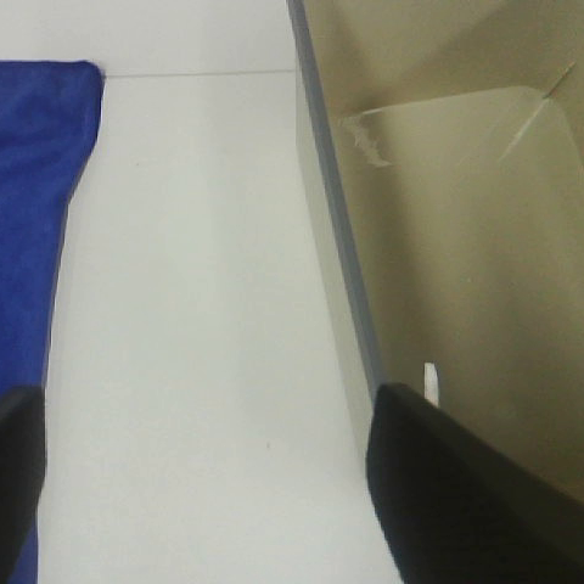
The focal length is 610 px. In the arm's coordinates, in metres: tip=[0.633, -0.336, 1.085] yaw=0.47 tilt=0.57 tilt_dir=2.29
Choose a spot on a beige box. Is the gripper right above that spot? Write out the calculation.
Beige box: at (449, 243)
Where the gripper would land: (267, 394)
Gap right in the picture: about 0.145 m
Gap up in the picture: about 0.117 m
Picture right, in the arm's axes = (cos(yaw), sin(yaw)) = (cos(0.47), sin(0.47)) = (0.892, 0.453)
Picture up, in the arm's axes = (-sin(yaw), cos(yaw)) = (-0.453, 0.892)
Move = gap right * picture right + gap up * picture up = 0.145 * (0.892, 0.453) + 0.117 * (-0.453, 0.892) = (0.076, 0.170) m
Target = tip + move = (0.633, -0.336) + (0.076, 0.170) = (0.709, -0.166) m
Distance to move = sqrt(0.076^2 + 0.170^2) = 0.186 m
Lined up (within 0.02 m)? 0.186 >= 0.02, so no
